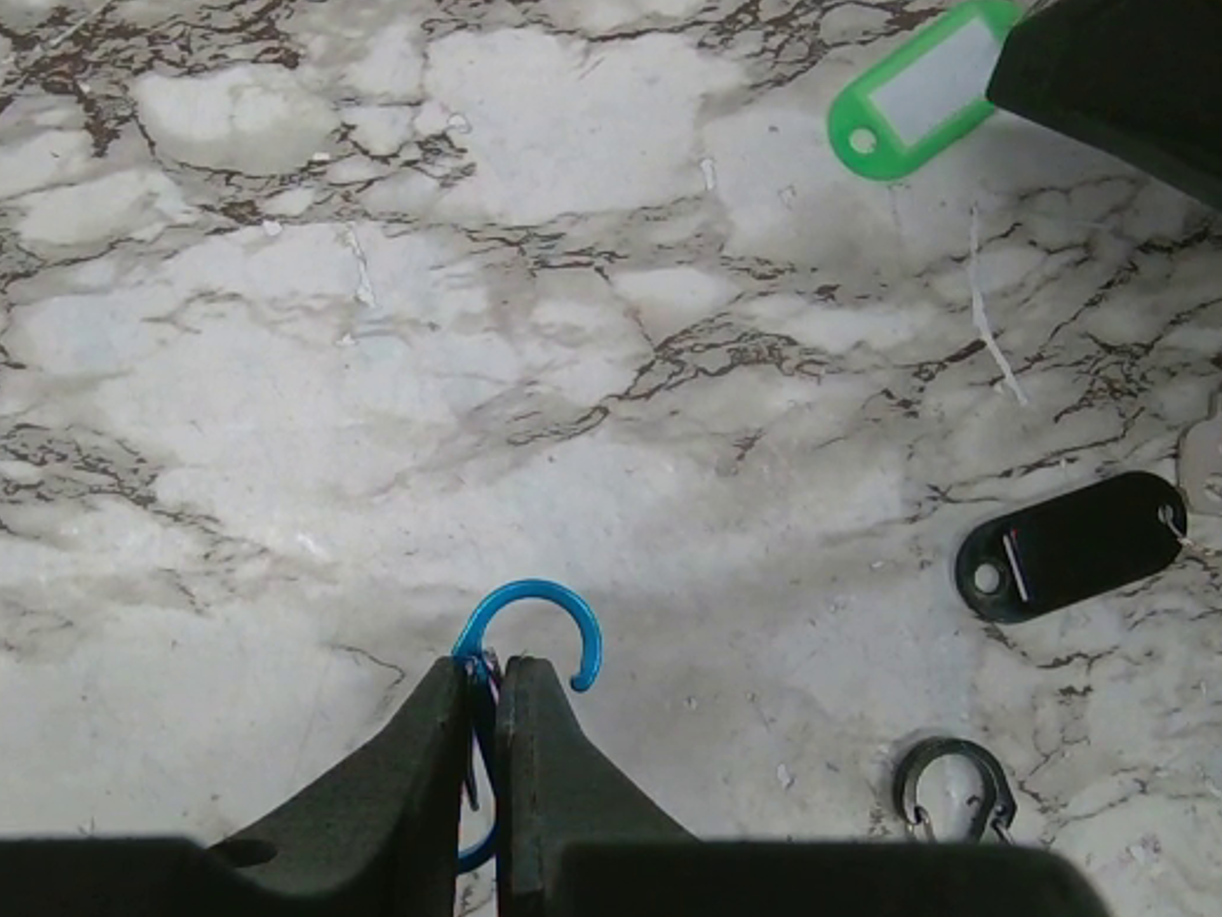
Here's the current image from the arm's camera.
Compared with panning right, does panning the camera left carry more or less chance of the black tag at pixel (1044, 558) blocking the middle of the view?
less
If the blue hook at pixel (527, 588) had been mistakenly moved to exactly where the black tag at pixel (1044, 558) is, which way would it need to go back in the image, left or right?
left
